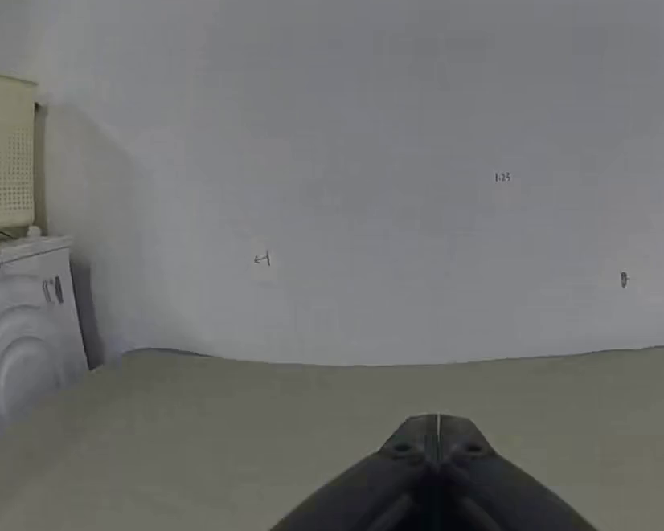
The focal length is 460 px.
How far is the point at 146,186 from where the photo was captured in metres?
1.289

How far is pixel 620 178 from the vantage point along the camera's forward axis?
988 millimetres

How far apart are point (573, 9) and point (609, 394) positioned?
0.966 meters

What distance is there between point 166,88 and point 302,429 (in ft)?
3.260

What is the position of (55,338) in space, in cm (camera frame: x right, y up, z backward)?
(-79.2, -21.1, -115.8)

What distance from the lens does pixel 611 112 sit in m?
0.965

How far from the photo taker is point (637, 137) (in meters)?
0.959

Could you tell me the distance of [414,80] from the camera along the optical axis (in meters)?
1.069

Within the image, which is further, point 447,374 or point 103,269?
point 103,269

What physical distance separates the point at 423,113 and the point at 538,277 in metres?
0.516

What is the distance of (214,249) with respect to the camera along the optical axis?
126.7cm

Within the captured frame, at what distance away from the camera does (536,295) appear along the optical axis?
3.565 feet

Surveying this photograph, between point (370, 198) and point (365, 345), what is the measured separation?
38.8cm

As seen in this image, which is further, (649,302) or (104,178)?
(104,178)

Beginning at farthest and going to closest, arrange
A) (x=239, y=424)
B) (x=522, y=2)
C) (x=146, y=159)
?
1. (x=146, y=159)
2. (x=522, y=2)
3. (x=239, y=424)

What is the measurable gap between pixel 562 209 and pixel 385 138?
48.8 centimetres

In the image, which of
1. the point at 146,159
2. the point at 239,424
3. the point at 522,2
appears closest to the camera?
the point at 239,424

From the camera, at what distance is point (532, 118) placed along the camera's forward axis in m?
1.017

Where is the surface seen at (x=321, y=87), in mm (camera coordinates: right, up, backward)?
(-41, 454, -1126)

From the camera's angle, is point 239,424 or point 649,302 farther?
point 649,302

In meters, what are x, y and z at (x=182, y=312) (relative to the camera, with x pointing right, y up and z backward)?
(-0.445, -0.139, -1.325)

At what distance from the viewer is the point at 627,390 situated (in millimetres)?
785

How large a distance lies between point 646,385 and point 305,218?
3.004ft
